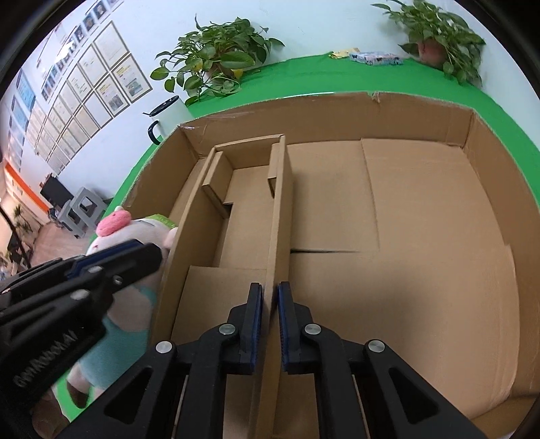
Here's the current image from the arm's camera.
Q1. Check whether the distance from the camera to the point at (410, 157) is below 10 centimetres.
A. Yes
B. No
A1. B. No

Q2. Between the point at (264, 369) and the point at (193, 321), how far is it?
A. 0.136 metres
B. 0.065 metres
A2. B. 0.065 metres

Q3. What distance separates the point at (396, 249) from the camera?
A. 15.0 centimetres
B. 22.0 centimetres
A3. A. 15.0 centimetres

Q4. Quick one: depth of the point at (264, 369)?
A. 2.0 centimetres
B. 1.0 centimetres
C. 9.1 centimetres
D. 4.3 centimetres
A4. C. 9.1 centimetres

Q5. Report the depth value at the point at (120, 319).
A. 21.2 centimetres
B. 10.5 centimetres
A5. B. 10.5 centimetres

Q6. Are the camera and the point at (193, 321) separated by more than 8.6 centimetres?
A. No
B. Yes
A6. B. Yes

